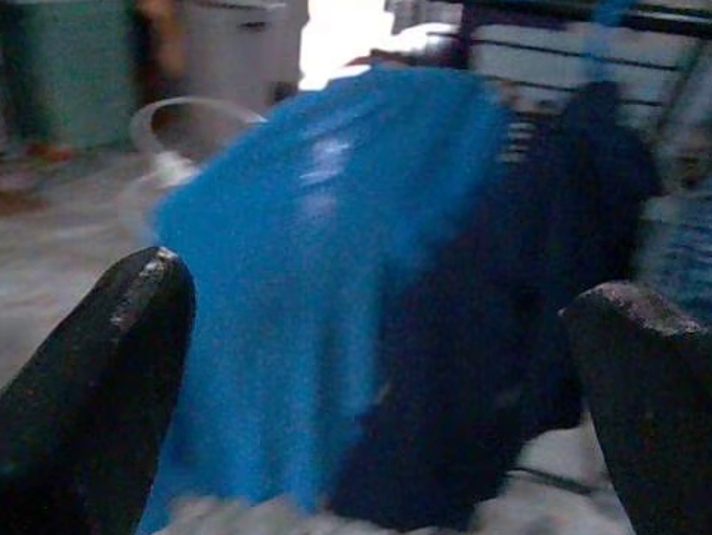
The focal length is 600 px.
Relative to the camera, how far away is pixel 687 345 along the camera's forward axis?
0.248ft

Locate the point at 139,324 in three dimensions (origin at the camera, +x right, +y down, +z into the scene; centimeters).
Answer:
(-2.8, 0.7, 7.5)

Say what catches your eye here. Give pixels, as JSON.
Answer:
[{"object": "blue hanger hook", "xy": [607, 27]}]

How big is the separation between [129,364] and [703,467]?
6.9 cm

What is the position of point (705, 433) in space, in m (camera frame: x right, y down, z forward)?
(0.040, 0.019, 0.070)

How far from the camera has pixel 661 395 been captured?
78 millimetres

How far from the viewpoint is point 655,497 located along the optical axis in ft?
0.262

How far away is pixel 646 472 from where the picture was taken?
81mm

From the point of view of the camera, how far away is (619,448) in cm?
8.9

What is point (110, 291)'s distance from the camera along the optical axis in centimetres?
8.0

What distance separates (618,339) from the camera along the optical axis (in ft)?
0.289

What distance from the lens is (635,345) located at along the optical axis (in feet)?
0.273
